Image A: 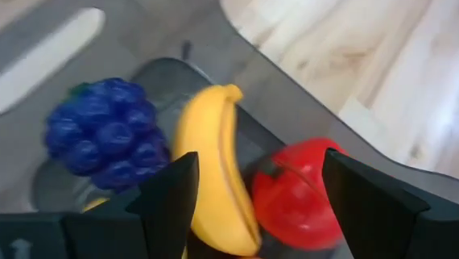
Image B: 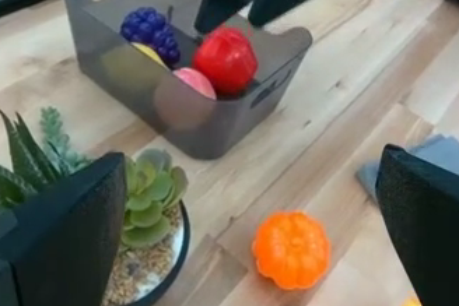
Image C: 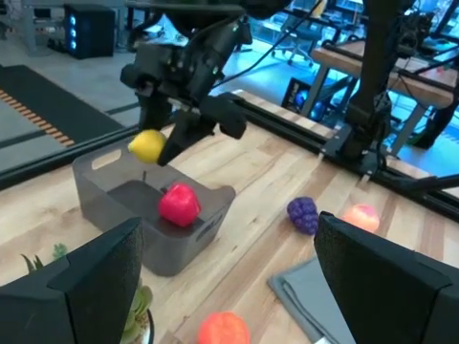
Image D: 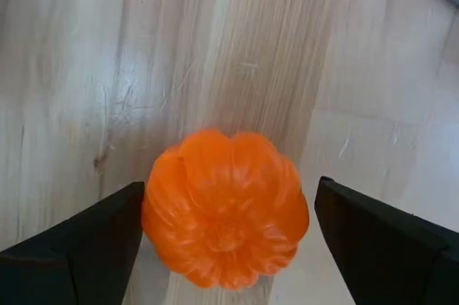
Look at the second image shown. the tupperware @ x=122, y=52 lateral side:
left
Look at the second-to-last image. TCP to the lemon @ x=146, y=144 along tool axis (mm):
276
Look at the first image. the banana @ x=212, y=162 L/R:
left
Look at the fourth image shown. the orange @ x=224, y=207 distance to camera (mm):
80
